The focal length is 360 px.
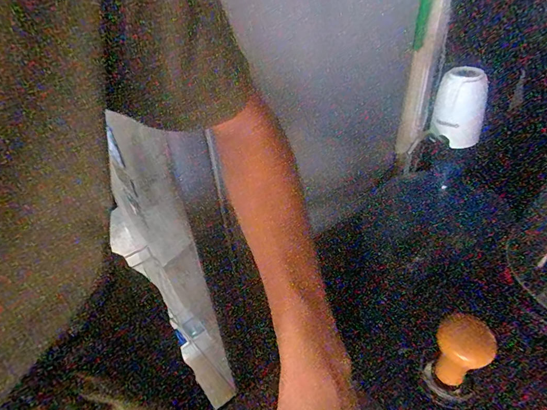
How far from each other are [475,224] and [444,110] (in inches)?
6.50

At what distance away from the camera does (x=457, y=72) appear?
47.6 cm

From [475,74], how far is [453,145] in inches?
3.83

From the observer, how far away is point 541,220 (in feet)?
1.31

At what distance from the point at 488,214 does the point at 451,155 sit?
0.332 feet

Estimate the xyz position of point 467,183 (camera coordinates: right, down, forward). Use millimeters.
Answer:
(280, -30, 479)

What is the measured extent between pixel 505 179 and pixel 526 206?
1.68 inches

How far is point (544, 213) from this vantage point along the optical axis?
1.303 ft

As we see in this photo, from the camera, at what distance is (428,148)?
0.53 m

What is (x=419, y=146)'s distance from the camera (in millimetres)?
546

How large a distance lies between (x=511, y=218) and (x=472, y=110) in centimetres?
14.7

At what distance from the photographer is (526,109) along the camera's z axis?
1.261ft

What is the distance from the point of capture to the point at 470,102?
453mm

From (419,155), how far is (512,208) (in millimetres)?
162

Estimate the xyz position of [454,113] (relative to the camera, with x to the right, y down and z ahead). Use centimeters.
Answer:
(26.0, -12.6, 47.9)

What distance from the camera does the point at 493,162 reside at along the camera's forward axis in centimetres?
45.2

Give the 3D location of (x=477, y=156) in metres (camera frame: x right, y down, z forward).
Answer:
(0.288, -0.065, 0.470)

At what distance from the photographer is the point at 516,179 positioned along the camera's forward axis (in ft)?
1.38
